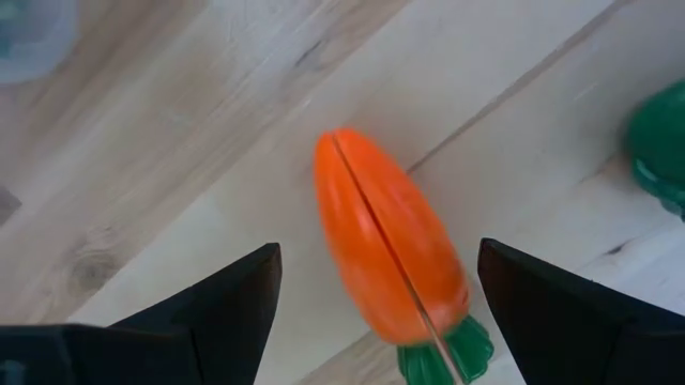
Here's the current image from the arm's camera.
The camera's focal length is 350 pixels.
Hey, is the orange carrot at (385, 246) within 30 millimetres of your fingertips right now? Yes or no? yes
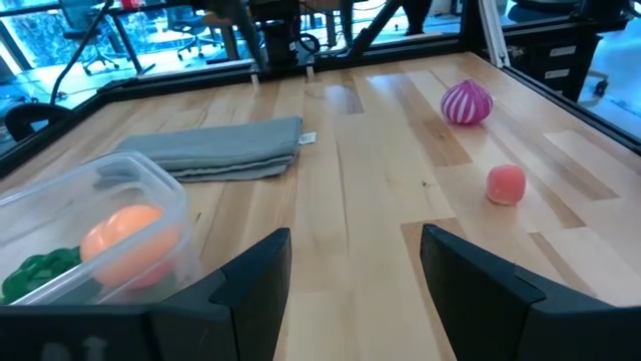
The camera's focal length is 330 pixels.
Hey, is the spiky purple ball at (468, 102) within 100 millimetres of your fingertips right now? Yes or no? no
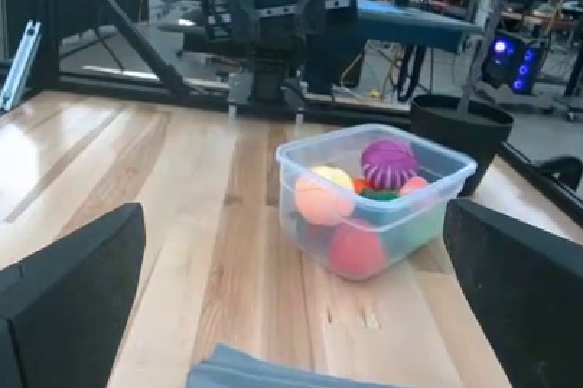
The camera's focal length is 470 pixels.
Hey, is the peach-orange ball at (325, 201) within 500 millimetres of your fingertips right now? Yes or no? yes
